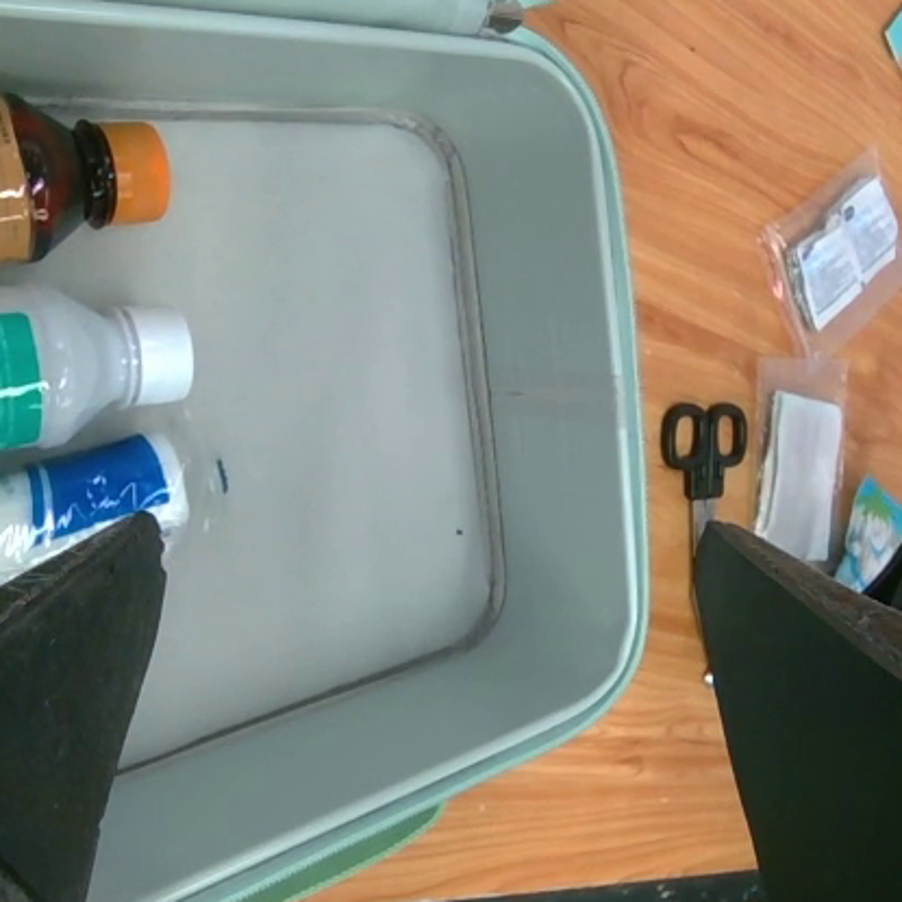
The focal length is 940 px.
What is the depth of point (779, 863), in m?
0.114
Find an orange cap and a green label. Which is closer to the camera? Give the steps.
Orange cap: at (140, 157), depth: about 25.8 cm
Green label: at (14, 385), depth: about 23.3 cm
Compare the depths: 23.3 < 25.8
Closer: green label
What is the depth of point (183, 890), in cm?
23.3
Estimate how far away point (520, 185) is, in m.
0.337
